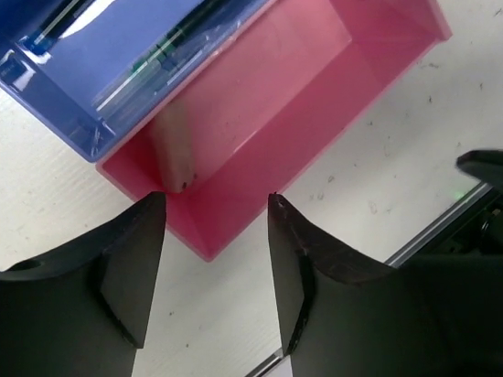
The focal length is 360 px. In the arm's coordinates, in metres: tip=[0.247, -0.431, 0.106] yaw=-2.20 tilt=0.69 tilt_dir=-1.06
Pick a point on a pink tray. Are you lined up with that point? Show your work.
Pink tray: at (270, 102)
Where the gripper would land if lowered straight down: (181, 160)
Error right in the image: about 0.063 m
Error up in the image: about 0.031 m
Image right, in the arm's axes = (cos(yaw), sin(yaw)) = (cos(-2.20), sin(-2.20)) = (-0.589, -0.808)
Image up, in the arm's axes = (-sin(yaw), cos(yaw)) = (0.808, -0.589)
Move = error right * image right + error up * image up = 0.063 * (-0.589, -0.808) + 0.031 * (0.808, -0.589) = (-0.012, -0.069) m
Goal = tip + move = (0.247, -0.431) + (-0.012, -0.069) = (0.235, -0.500) m
Distance to move = sqrt((-0.012)^2 + (-0.069)^2) = 0.070 m
Lined up (within 0.02 m)? 0.070 >= 0.02, so no
